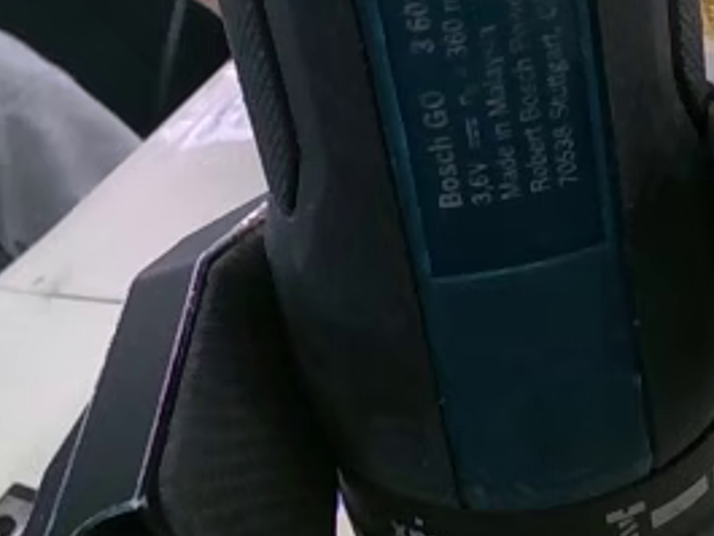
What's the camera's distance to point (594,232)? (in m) ~0.069 meters
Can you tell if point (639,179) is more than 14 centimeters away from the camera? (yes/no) no
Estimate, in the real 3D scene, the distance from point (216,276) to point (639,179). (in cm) ~3.1 centimeters
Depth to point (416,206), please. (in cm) ~6.8 centimeters
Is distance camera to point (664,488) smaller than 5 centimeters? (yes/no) no
